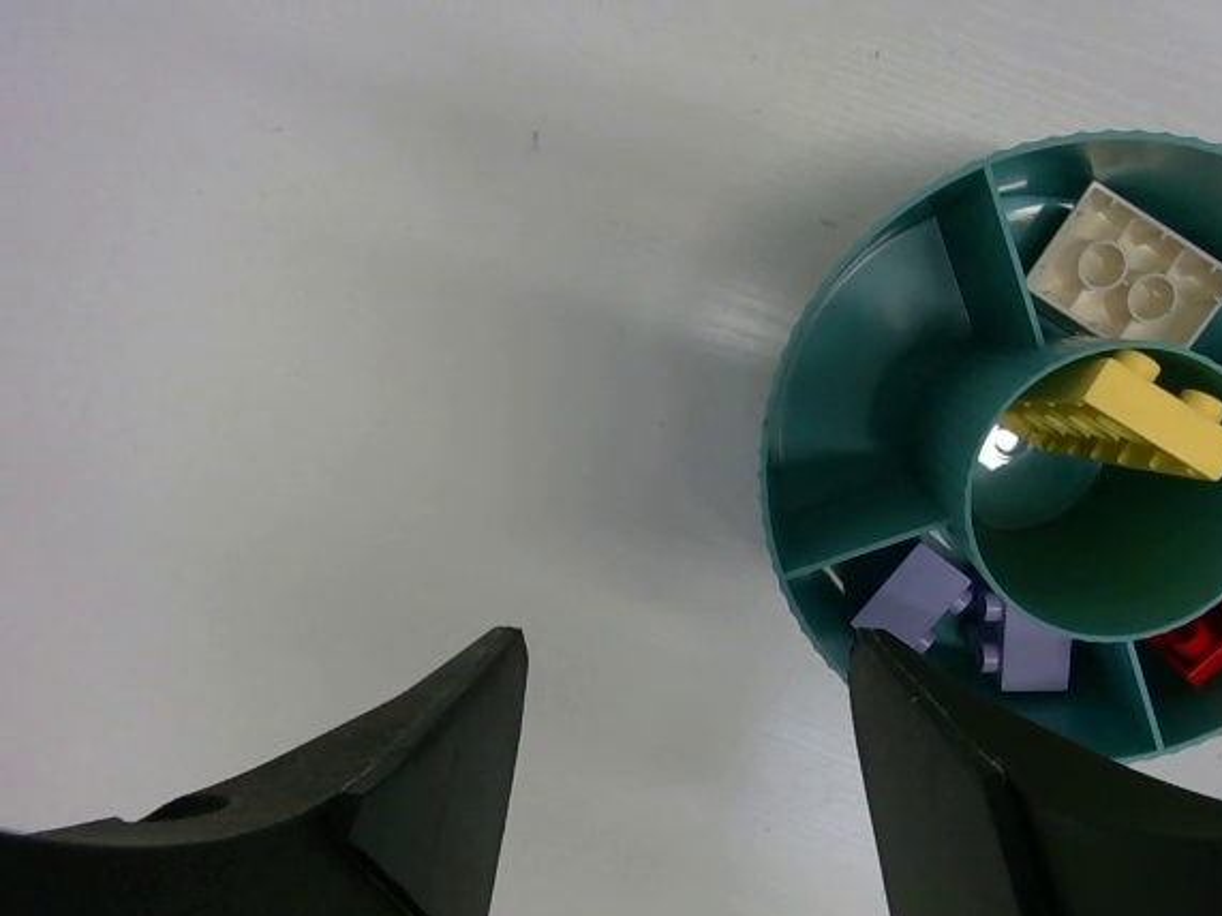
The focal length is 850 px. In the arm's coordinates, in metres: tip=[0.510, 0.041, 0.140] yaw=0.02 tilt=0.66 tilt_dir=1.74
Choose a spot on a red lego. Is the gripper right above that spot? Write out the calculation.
Red lego: pixel (1201, 647)
Going straight down, the gripper lands at: (738, 497)
Error right in the picture ~ 0.122 m
Error up in the picture ~ -0.022 m
Picture right, in the arm's axes = (cos(yaw), sin(yaw)) = (cos(0.02), sin(0.02)) = (1.000, 0.020)
Picture up, in the arm's axes = (-sin(yaw), cos(yaw)) = (-0.020, 1.000)
Move = error right * picture right + error up * picture up = 0.122 * (1.000, 0.020) + (-0.022) * (-0.020, 1.000) = (0.122, -0.020) m
Target = tip + move = (0.510, 0.041) + (0.122, -0.020) = (0.632, 0.021) m
Length of the move = sqrt(0.122**2 + (-0.020)**2) = 0.124 m
Lined up (within 0.02 m)? 0.124 >= 0.02, so no
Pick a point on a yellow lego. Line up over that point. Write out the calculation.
Yellow lego: pixel (1105, 411)
Going straight down, the gripper lands at: (738, 497)
Error right in the picture ~ 0.079 m
Error up in the picture ~ 0.039 m
Picture right, in the arm's axes = (cos(yaw), sin(yaw)) = (cos(0.02), sin(0.02)) = (1.000, 0.020)
Picture up, in the arm's axes = (-sin(yaw), cos(yaw)) = (-0.020, 1.000)
Move = error right * picture right + error up * picture up = 0.079 * (1.000, 0.020) + 0.039 * (-0.020, 1.000) = (0.078, 0.041) m
Target = tip + move = (0.510, 0.041) + (0.078, 0.041) = (0.588, 0.082) m
Length of the move = sqrt(0.078**2 + 0.041**2) = 0.088 m
Lined up already (within 0.02 m)? 0.088 >= 0.02, so no
